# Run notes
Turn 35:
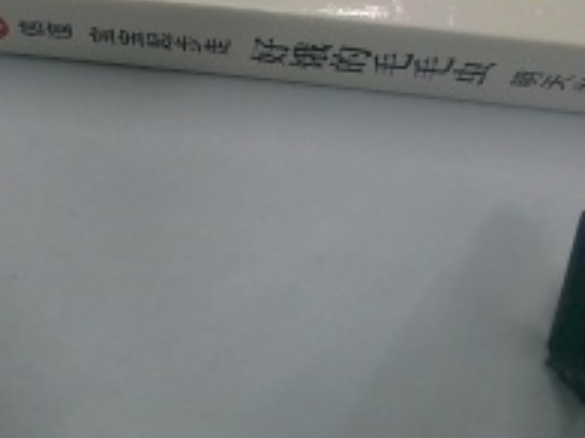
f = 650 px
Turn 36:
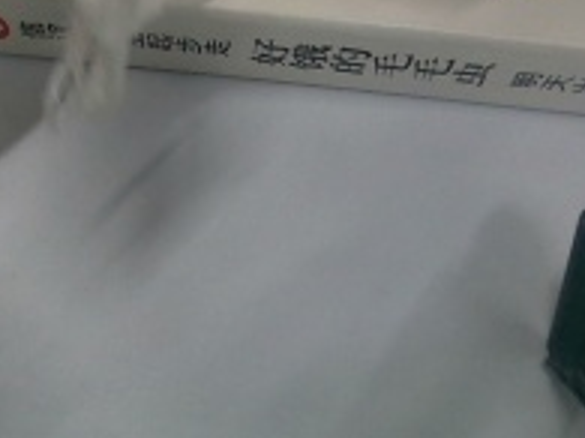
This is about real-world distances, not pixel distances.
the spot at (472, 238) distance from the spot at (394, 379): 0.027 m
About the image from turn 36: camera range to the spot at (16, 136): 0.104 m
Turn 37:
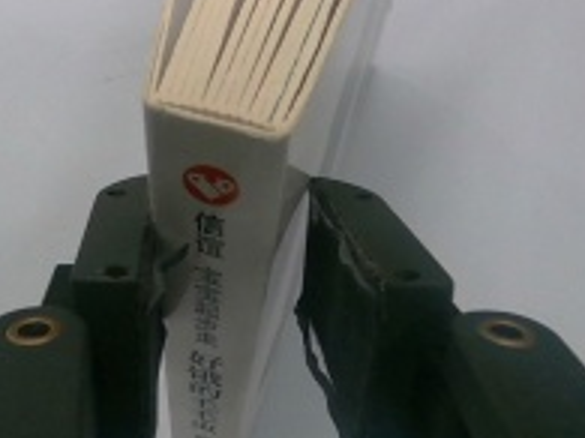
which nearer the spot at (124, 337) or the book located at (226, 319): The spot at (124, 337)
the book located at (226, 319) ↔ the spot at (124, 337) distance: 0.024 m
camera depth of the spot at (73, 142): 0.231 m
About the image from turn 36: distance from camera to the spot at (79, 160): 0.104 m
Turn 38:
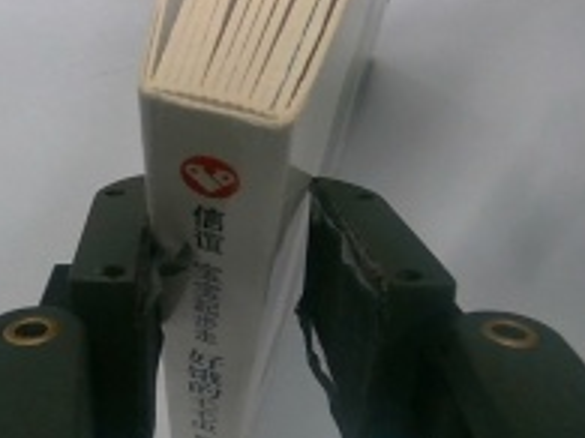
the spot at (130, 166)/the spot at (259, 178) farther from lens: The spot at (130, 166)
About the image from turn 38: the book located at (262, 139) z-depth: 0.075 m
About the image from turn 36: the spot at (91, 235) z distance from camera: 0.099 m
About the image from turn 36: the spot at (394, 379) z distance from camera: 0.097 m
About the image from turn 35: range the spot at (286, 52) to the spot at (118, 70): 0.030 m
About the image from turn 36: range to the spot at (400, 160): 0.114 m
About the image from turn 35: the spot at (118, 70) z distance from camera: 0.112 m
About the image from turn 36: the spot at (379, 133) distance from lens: 0.115 m
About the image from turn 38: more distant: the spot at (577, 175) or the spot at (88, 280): The spot at (577, 175)
